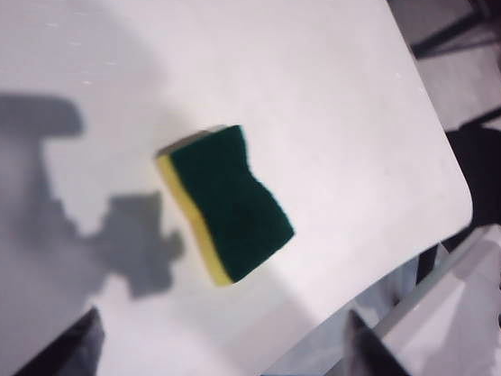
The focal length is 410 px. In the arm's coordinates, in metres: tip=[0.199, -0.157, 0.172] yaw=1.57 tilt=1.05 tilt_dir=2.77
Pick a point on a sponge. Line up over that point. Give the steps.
Sponge: pixel (225, 203)
Spot straight below the gripper: (72, 338)
Error right in the picture: about 0.082 m
Error up in the picture: about 0.091 m
Picture right, in the arm's axes = (cos(yaw), sin(yaw)) = (cos(1.57), sin(1.57)) = (0.001, 1.000)
Picture up, in the arm's axes = (-sin(yaw), cos(yaw)) = (-1.000, 0.001)
Move = error right * picture right + error up * picture up = 0.082 * (0.001, 1.000) + 0.091 * (-1.000, 0.001) = (-0.091, 0.082) m
Goal = tip + move = (0.199, -0.157) + (-0.091, 0.082) = (0.108, -0.075) m
Length of the move = sqrt((-0.091)^2 + 0.082^2) = 0.122 m
Lined up before the move (within 0.02 m)? 0.122 >= 0.02, so no
